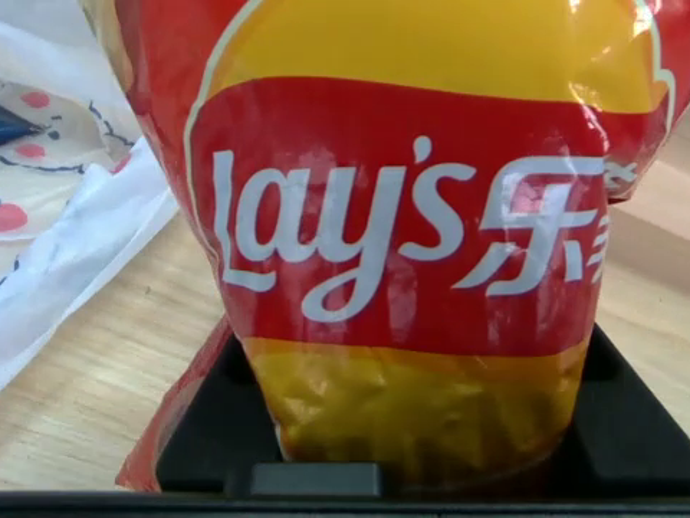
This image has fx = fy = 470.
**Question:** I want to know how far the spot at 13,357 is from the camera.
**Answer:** 186mm

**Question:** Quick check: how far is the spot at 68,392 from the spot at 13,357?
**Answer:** 32mm

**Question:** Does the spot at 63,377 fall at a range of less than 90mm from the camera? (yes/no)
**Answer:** no

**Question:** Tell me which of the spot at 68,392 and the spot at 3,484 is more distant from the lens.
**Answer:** the spot at 68,392

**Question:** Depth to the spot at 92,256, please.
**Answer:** 213mm

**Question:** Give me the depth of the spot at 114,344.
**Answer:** 232mm

